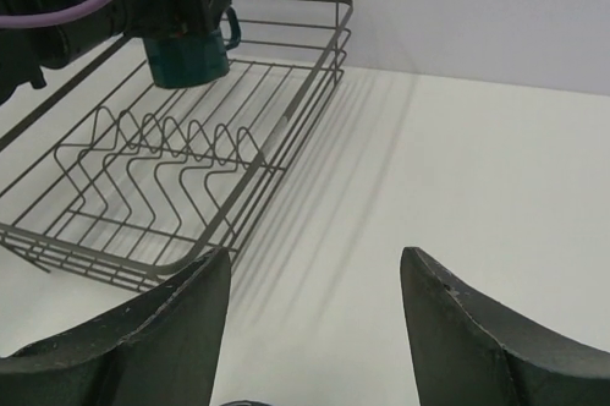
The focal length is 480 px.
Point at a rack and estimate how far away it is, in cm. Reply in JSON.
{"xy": [303, 0], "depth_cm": 59.8}
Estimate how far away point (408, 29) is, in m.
0.599
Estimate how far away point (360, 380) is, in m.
0.362
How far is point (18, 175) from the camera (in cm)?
57.8
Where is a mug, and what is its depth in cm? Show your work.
Location: (186, 53)
Edge pixels: (190, 35), (207, 82)
Apparent size = √((207 − 190)² + (82 − 35)²) = 50 px
Real size ≈ 5.0 cm
Depth = focal length × real size / apparent size = 480 × 5.0 / 50 = 48.0 cm
